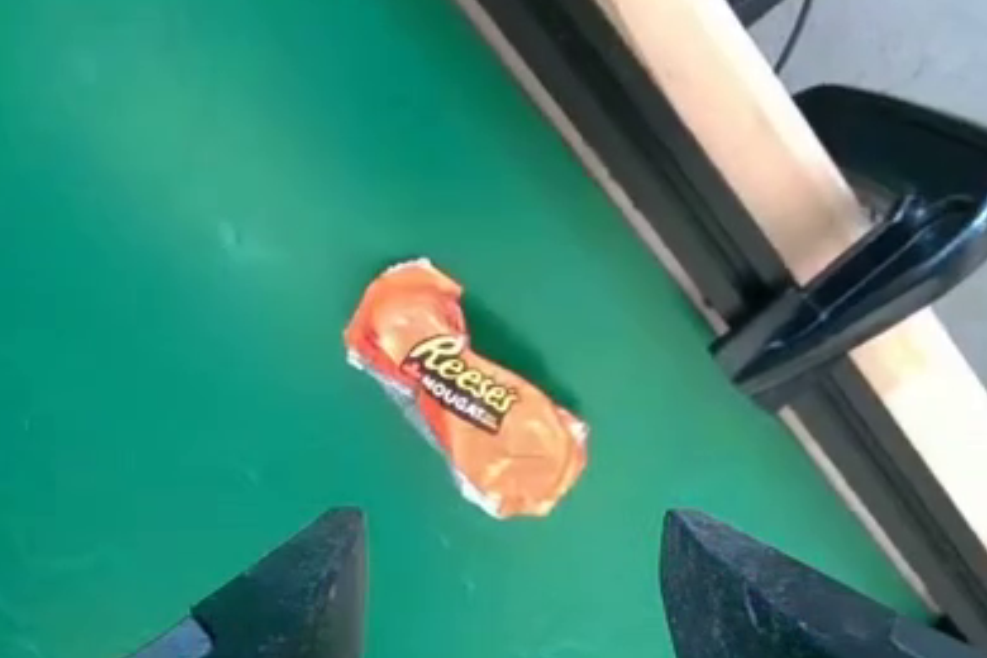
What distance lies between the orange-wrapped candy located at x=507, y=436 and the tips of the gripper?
I'd put it at 0.108 m.
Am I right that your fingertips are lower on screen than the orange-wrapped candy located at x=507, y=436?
Yes.
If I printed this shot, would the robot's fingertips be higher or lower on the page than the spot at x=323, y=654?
In the shot, the robot's fingertips appear higher than the spot at x=323, y=654.
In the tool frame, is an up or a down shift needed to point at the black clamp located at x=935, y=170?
To aim directly at the black clamp located at x=935, y=170, the end effector must shift, in its own frame, up.
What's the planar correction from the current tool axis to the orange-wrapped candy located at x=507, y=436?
The gripper should go 0.003 m to the right and 0.025 m down.
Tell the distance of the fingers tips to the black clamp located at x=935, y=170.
The gap is 0.156 m.
